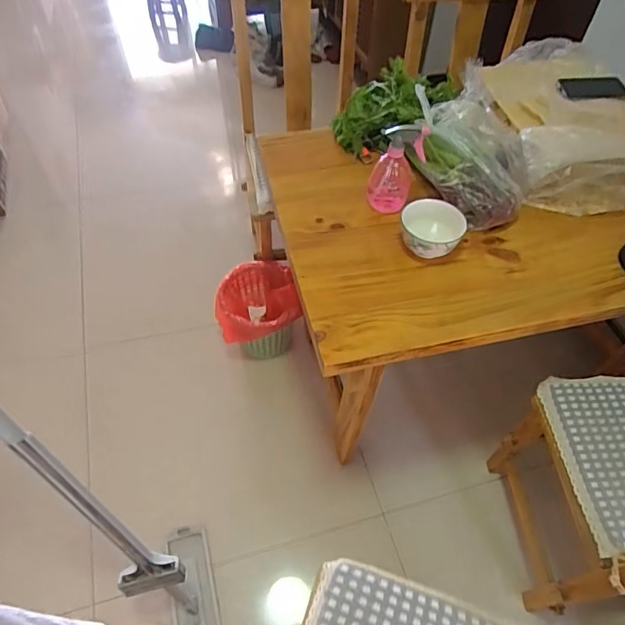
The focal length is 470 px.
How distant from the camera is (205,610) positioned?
116.7 centimetres

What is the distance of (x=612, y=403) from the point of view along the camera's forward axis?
1.08 m

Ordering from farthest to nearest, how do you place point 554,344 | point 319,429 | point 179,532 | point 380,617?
point 554,344 → point 319,429 → point 179,532 → point 380,617

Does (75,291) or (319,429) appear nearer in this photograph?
(319,429)

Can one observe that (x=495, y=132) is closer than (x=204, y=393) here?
Yes

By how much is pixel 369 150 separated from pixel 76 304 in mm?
1356

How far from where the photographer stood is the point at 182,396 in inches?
68.57

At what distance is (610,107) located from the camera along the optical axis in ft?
3.85

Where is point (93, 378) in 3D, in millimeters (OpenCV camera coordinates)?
(-816, 255, 1765)

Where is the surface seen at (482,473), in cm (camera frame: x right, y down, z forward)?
(53.3, 50.7, 142.1)

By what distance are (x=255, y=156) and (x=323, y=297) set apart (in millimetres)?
819

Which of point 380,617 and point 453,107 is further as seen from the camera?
point 453,107

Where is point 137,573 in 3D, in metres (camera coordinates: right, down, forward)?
(-0.388, 0.582, 1.009)

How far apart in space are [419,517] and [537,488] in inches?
14.21

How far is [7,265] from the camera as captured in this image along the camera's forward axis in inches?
74.19

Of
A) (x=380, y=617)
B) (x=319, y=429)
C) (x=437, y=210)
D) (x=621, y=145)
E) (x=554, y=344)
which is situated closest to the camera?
(x=380, y=617)

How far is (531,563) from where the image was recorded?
123.1 centimetres

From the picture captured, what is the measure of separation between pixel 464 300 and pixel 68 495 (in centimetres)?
81.2

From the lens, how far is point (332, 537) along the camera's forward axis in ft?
4.53

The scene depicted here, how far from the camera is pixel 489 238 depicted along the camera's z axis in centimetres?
101.6

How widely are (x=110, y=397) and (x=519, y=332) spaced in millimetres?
1467

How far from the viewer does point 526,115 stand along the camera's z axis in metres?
1.17

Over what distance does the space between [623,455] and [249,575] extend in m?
0.98
